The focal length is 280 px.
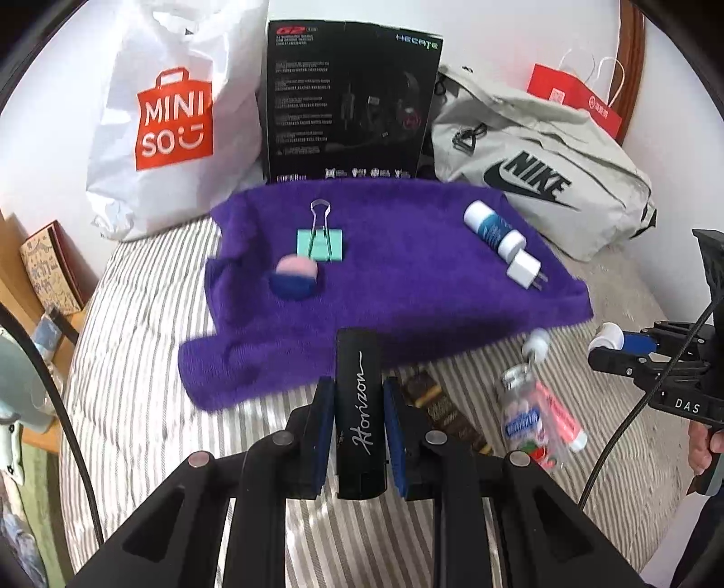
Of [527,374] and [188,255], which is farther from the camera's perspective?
[188,255]

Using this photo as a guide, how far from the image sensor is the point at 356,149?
318 mm

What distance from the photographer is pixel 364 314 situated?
0.713 feet

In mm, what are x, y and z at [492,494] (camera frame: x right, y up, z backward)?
(38, -52, -60)

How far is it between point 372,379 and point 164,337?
7.26 inches

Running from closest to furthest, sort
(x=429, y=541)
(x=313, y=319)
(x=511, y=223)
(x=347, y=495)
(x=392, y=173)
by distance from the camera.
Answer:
(x=347, y=495), (x=429, y=541), (x=313, y=319), (x=511, y=223), (x=392, y=173)

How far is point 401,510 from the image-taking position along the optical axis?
0.447 ft

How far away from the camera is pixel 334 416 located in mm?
108

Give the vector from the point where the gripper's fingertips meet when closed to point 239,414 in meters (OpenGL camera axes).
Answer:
(-0.079, -0.032, -0.034)

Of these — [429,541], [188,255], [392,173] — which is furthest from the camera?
[392,173]

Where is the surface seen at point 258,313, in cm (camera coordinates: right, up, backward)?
(-7.3, 0.1, -19.5)

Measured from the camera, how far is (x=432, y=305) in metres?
0.230

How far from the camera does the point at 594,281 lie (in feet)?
0.973

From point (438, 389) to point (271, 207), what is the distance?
24.1 cm

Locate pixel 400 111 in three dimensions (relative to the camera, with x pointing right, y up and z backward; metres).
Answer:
(0.054, 0.258, -0.283)

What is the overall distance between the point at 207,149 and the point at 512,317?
0.316 m

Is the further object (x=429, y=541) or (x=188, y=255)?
(x=188, y=255)

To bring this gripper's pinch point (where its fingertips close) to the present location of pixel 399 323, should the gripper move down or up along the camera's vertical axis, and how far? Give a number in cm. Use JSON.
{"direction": "up", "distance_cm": 2.8}

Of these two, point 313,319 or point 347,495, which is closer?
point 347,495

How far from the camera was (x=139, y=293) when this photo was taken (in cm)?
21.6

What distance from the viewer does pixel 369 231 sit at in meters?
0.284

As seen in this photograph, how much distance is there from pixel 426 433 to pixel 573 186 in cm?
38.1

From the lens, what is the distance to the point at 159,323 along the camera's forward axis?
19.9 cm

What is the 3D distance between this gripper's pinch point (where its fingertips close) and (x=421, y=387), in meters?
0.067

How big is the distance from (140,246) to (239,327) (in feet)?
0.784

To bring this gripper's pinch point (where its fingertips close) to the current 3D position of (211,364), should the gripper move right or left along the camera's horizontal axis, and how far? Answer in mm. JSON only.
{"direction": "left", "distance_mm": 84}

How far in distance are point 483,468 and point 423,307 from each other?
0.171 m
